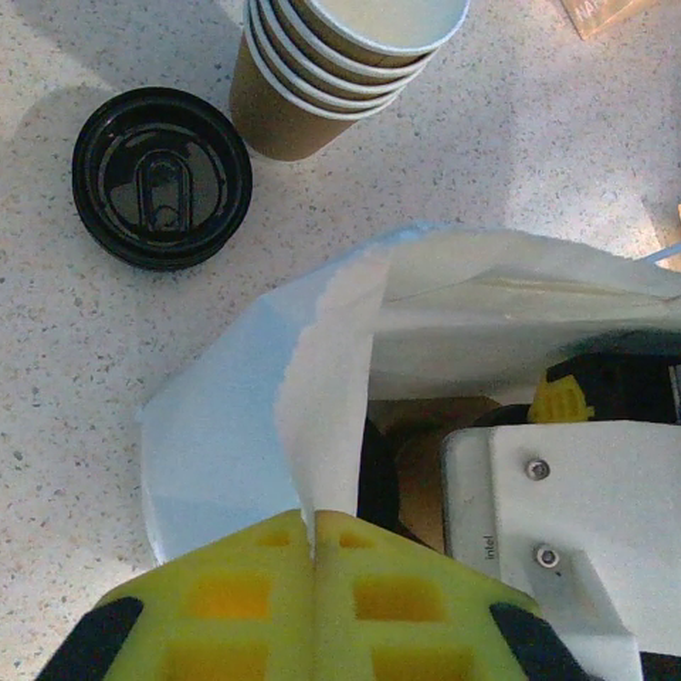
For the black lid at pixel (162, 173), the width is 9 cm.
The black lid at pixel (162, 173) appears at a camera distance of 30 cm.
